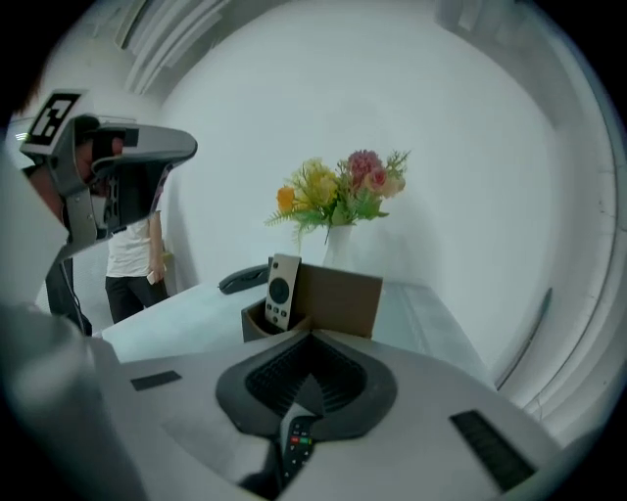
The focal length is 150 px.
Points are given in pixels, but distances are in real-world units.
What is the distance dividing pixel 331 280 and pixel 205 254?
0.933 m

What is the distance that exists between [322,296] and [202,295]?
41.1 centimetres

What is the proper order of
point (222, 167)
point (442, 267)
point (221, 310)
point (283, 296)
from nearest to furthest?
point (283, 296) < point (221, 310) < point (442, 267) < point (222, 167)

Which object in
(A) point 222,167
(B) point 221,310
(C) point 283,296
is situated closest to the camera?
(C) point 283,296

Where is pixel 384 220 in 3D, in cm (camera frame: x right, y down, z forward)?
(22.5, -10.4, 43.7)

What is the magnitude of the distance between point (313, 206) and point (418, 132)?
0.430 m

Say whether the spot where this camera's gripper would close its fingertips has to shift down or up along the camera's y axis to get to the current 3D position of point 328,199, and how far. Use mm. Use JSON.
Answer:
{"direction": "up", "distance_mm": 151}

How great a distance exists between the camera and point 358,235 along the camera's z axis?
47.8 cm

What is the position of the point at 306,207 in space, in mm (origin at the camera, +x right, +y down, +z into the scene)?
(-14, -86, 271)

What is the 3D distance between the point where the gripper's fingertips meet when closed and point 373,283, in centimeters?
7.3

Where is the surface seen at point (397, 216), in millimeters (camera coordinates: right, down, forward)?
(261, -115, 419)

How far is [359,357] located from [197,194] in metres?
1.046

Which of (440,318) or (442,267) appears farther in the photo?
(442,267)

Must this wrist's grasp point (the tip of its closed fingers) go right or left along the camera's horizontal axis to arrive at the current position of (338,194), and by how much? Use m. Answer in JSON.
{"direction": "right", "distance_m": 0.053}

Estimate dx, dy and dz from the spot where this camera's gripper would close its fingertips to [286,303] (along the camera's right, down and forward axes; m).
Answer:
(-0.024, 0.005, 0.058)

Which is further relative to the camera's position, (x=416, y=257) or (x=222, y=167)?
(x=222, y=167)

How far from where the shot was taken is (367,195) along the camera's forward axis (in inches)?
9.09

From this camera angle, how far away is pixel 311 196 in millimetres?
264

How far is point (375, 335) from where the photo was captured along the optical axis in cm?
25.2

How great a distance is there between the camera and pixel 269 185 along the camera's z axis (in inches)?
20.82

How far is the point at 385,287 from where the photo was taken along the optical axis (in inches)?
17.28

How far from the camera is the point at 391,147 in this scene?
0.362m

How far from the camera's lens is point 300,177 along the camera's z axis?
272 millimetres

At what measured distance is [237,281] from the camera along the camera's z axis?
1.339ft

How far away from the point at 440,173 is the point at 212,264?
1.125m

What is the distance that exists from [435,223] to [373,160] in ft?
1.060

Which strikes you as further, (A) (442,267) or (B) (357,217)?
(A) (442,267)
